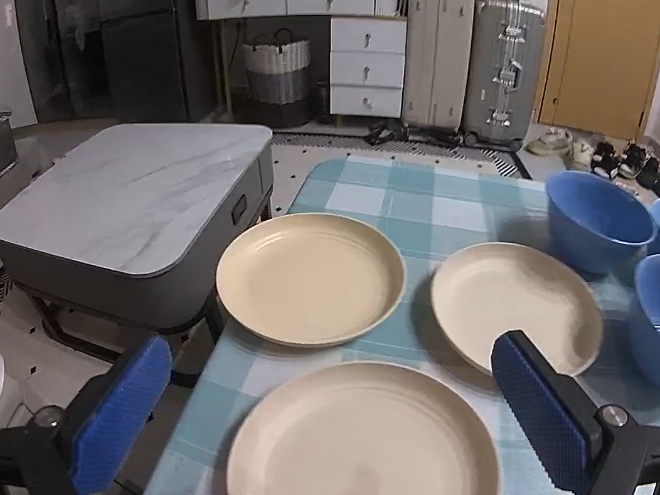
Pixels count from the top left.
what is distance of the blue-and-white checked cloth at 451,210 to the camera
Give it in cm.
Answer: 53.5 centimeters
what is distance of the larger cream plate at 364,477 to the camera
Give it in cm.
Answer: 23.7 centimeters
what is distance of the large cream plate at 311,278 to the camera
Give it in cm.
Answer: 41.8 centimeters
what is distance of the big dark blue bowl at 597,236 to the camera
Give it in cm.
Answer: 35.2 centimeters
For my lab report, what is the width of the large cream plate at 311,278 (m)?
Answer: 0.193 meters
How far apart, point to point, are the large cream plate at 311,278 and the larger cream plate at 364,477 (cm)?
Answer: 22.5 centimeters
